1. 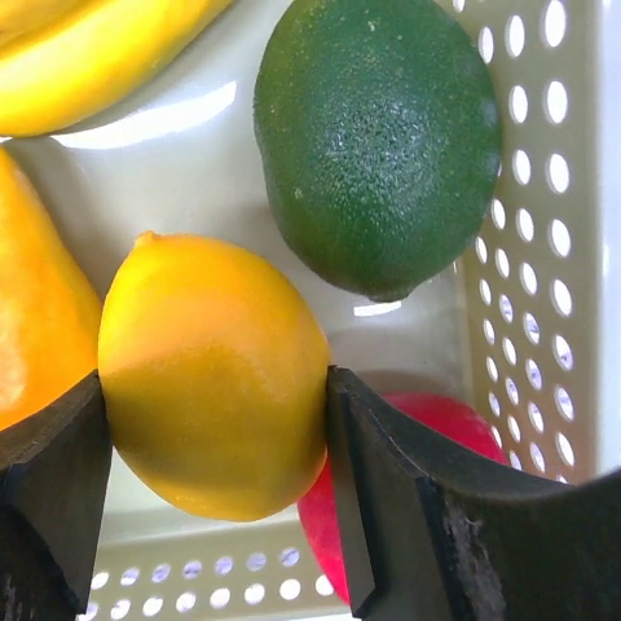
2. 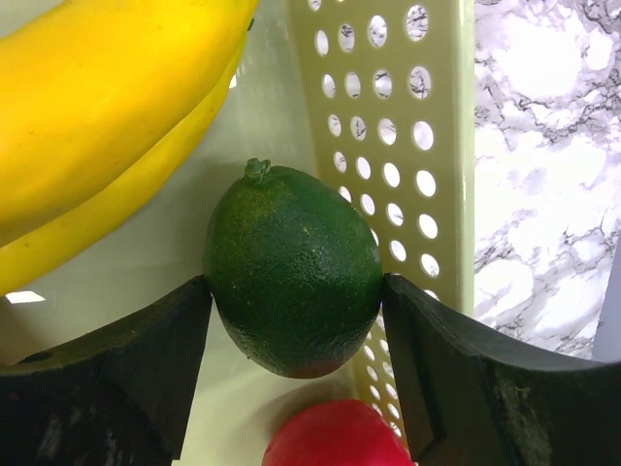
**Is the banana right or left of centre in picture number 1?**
Left.

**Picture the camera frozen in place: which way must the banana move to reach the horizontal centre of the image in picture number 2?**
Right.

